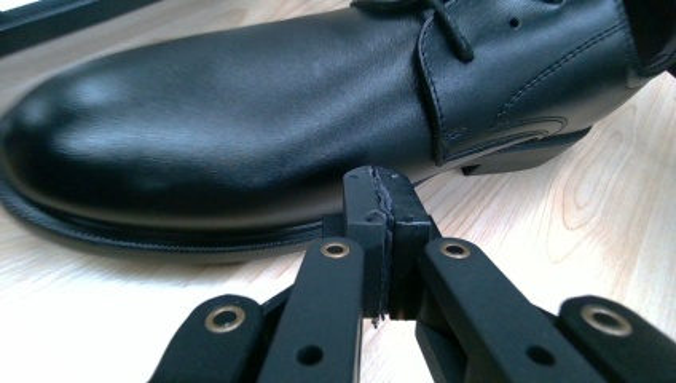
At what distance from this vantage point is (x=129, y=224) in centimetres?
11.5

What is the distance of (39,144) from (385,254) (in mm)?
95

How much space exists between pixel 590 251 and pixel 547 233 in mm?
31

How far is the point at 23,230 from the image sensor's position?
12.2cm

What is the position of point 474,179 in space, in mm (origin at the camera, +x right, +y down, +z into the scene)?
(79, -7, 200)

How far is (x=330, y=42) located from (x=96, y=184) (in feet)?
0.308

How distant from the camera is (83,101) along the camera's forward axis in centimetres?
9.6

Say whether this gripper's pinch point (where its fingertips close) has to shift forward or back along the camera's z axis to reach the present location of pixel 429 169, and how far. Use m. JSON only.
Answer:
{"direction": "forward", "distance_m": 0.039}

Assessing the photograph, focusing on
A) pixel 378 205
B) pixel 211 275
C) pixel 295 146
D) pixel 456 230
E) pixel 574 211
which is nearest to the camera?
pixel 378 205

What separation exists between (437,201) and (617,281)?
4.72 inches

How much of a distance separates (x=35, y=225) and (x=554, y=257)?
0.762 ft

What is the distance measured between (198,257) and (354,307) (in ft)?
0.285

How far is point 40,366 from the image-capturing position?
10.8 cm

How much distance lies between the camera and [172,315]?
12.5cm

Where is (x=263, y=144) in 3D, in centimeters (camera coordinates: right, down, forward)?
(-2.3, -1.5, 10.7)

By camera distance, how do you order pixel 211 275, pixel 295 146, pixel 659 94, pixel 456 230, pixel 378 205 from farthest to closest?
pixel 659 94 → pixel 456 230 → pixel 211 275 → pixel 295 146 → pixel 378 205

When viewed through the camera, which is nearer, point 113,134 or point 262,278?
point 113,134

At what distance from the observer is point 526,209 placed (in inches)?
7.95

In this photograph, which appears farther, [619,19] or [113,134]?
[619,19]

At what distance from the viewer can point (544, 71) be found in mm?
140

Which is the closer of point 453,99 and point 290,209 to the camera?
point 290,209

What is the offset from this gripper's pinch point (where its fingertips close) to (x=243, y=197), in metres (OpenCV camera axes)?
(-0.042, 0.000, 0.007)

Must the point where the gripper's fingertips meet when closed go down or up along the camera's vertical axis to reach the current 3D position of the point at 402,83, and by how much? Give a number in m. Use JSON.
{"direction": "up", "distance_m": 0.043}

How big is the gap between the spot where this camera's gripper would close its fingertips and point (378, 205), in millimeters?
24

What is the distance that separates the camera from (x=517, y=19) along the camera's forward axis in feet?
0.445

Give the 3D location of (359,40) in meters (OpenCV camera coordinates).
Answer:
(0.008, -0.057, 0.131)

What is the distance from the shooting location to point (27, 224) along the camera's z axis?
10.2cm
